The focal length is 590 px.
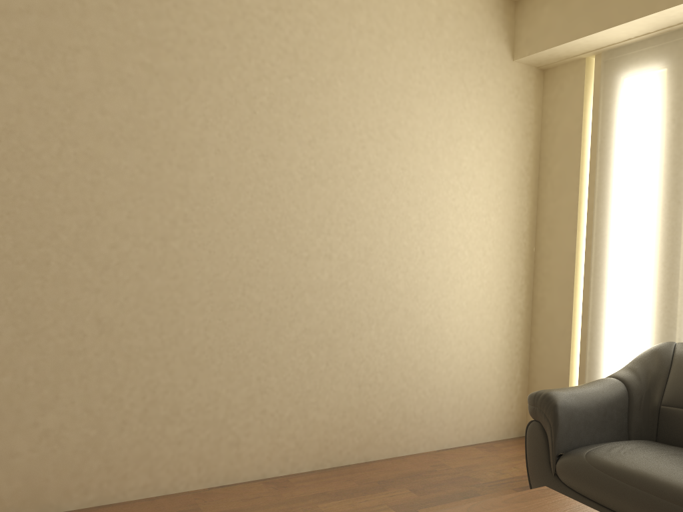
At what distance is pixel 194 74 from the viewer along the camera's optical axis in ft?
9.73

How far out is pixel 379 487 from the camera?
10.4 ft

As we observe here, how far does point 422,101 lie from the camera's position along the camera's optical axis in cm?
366

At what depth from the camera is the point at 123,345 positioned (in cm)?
285

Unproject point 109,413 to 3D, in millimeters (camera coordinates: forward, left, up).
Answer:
(2826, 1111, -754)

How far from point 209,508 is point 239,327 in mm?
891

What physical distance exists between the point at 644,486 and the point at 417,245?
1822 millimetres

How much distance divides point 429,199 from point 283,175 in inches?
39.7

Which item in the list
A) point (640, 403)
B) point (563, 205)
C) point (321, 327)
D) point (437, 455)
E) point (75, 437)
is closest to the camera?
point (75, 437)

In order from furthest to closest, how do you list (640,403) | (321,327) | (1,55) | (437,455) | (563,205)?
(563,205) > (437,455) > (321,327) > (640,403) > (1,55)

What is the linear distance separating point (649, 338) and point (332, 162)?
208 cm

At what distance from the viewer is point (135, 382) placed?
2.88 metres

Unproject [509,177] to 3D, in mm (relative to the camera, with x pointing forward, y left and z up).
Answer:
(4047, -1152, 541)

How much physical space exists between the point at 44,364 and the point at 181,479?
0.90 m

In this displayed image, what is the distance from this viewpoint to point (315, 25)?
3.28 metres

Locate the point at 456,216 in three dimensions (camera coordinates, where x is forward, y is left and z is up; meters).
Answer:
(3.83, -0.74, 0.26)

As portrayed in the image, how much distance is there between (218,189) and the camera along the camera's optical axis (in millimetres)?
3049

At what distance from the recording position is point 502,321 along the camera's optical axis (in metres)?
4.06

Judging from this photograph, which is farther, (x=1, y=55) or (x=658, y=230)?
(x=658, y=230)

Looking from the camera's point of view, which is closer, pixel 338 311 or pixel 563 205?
pixel 338 311

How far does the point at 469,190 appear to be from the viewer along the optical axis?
3.88 meters

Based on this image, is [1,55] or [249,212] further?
[249,212]

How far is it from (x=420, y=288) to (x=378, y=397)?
721mm
